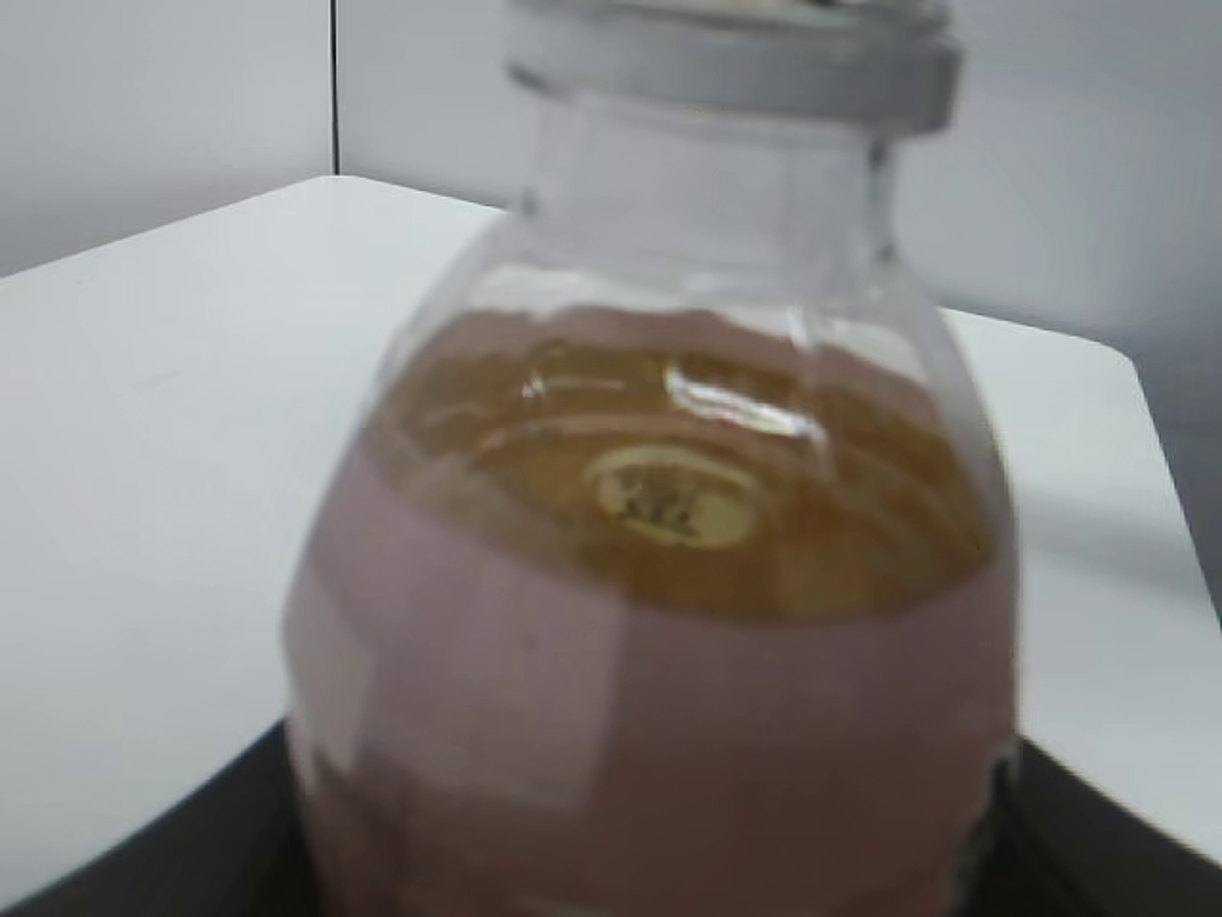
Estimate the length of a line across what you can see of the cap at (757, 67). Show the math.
True size ~ 24.6 cm
Endpoints: (510, 67), (959, 67)
Apparent size = 959 - 510 = 449 px
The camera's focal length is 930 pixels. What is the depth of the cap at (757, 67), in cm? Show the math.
Depth = focal length * true size / apparent size = 930 * 24.6 / 449 = 51.0 cm
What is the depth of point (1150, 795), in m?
0.21
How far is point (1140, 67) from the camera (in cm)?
42.7
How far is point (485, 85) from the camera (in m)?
0.56
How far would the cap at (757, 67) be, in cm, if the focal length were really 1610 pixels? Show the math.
Depth = focal length * true size / apparent size = 1610 * 24.6 / 449 = 88.2 cm
